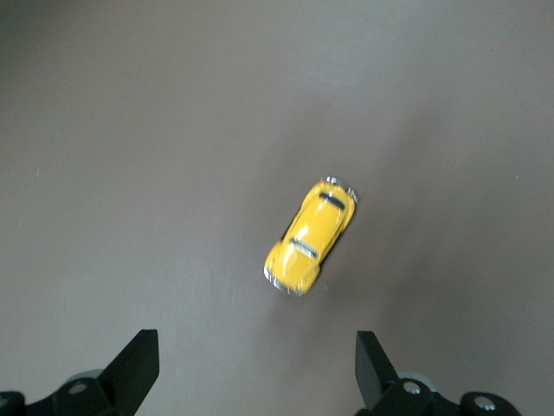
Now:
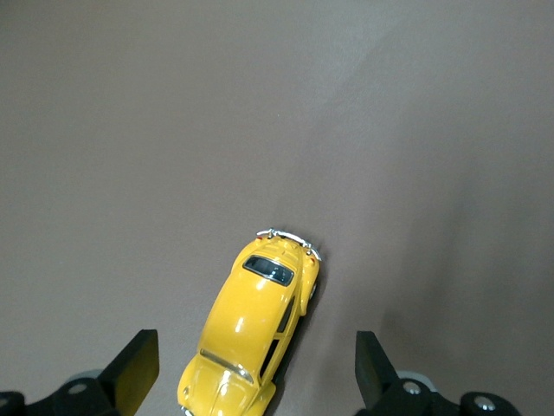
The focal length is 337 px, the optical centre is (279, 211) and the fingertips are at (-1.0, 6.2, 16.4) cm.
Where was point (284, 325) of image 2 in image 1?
[335, 233]
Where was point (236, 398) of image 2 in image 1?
[302, 266]
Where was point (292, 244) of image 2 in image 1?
[341, 189]
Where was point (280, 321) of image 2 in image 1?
[336, 230]
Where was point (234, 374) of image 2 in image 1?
[304, 252]
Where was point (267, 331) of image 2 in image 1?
[329, 233]
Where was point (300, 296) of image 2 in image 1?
[345, 220]
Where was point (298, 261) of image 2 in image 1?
[346, 199]
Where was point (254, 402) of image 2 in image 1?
[311, 273]
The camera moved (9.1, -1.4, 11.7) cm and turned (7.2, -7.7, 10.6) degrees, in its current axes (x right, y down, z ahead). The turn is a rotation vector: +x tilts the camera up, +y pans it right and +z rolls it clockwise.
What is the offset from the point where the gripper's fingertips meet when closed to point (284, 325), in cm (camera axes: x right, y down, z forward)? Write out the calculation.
In image 1: (335, 233)
Lens distortion: small
Corrected for the turn = (335, 233) rotated by (-7.2, 7.7, -10.6) degrees = (391, 262)
Disparity in x = 391 - 284 = 107 px
Pixels from centre = 391 - 279 = 112 px
Depth = (focal length * move right - pixels from centre * move ahead) / disparity = (337 * 9.1 - 112 * 11.7) / 107 = (3066.7 - 1310.4) / 107 = 1756.3 / 107 = 16.4 cm
Right of the camera = (x - centre x) * depth / focal length = (284 - 279) * 16.4 / 337 = 0.2 cm
Down from the camera = (y - centre y) * depth / focal length = (325 - 211) * 16.4 / 337 = 5.5 cm
Offset = (right, down, depth) - fingertips = (0.2, 5.5, 16.4) - (-1.0, 6.2, 16.4) = (1.2, -0.7, 0.0) cm
Between the fingers? yes
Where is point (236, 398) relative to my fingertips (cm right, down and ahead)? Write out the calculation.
In image 1: (302, 266)
Lens distortion: small
Corrected for the turn = (302, 266) rotated by (-7.2, 7.7, -10.6) degrees = (364, 302)
Disparity in x = 364 - 236 = 128 px
Pixels from centre = 364 - 279 = 85 px
Depth = (focal length * move right - pixels from centre * move ahead) / disparity = (337 * 9.1 - 85 * 11.7) / 128 = (3066.7 - 994.5) / 128 = 2072.2 / 128 = 16.2 cm
Right of the camera = (x - centre x) * depth / focal length = (236 - 279) * 16.2 / 337 = -2.1 cm
Down from the camera = (y - centre y) * depth / focal length = (398 - 211) * 16.2 / 337 = 9.0 cm
Offset = (right, down, depth) - fingertips = (-2.1, 9.0, 16.2) - (-1.0, 6.2, 16.4) = (-1.1, 2.8, -0.2) cm
Between the fingers? no
